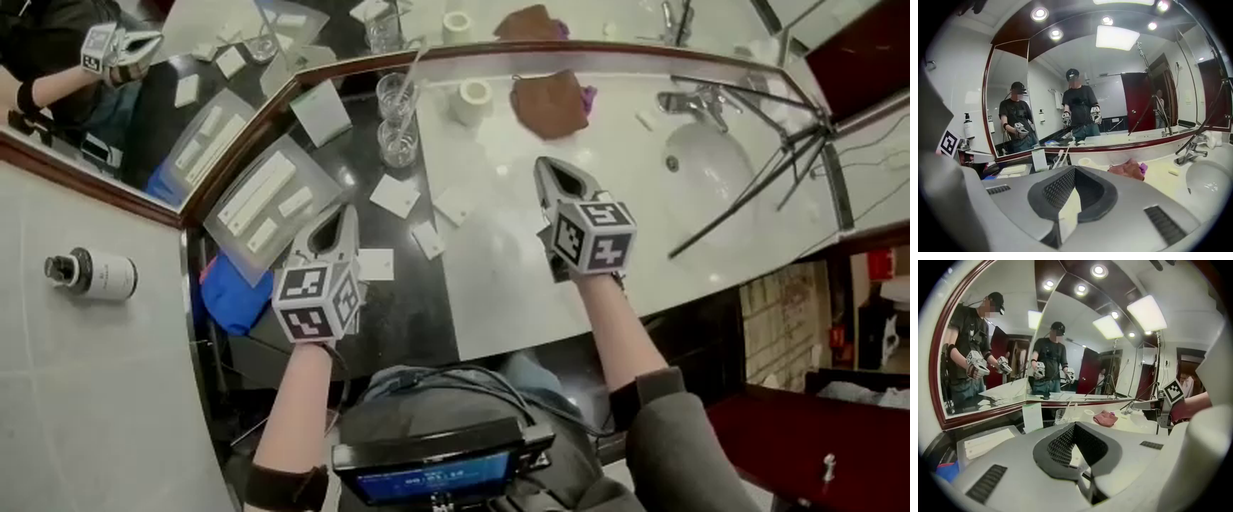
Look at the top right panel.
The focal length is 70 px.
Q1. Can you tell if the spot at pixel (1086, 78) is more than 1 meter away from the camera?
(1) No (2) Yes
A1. 2

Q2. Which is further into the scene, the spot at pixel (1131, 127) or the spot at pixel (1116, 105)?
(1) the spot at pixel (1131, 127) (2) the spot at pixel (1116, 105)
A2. 2

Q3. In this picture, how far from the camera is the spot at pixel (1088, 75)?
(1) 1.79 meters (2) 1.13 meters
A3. 1

